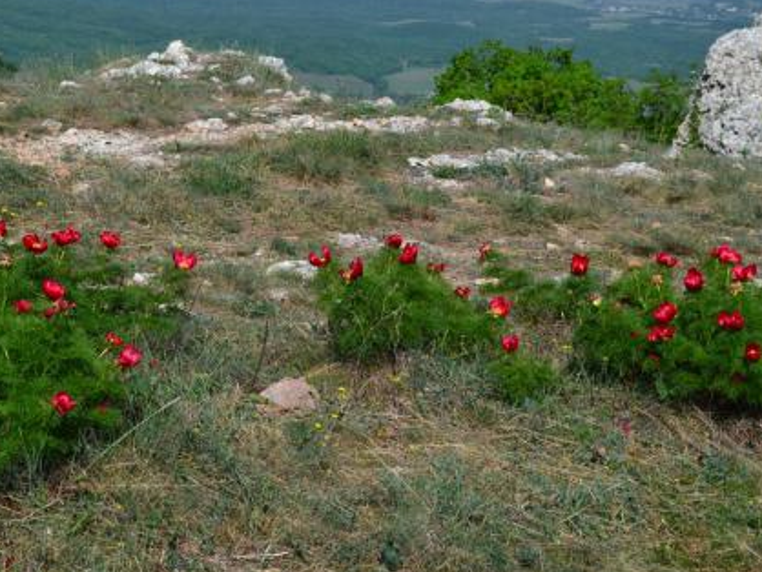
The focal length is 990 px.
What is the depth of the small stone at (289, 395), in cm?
462.5
